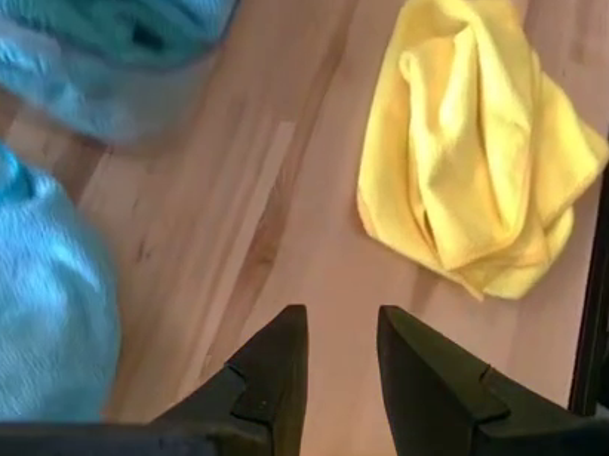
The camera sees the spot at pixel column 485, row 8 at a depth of 31.5 centimeters.
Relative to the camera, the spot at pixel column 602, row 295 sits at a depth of 32.6 centimeters.
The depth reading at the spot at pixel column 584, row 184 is 30.8 centimeters.
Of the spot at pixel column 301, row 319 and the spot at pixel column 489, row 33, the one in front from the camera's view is the spot at pixel column 301, row 319.
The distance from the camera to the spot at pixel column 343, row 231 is 27.9 centimeters.
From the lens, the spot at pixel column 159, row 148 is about 25.7 centimeters away.
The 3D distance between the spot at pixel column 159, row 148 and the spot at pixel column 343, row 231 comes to 11.1 centimeters.
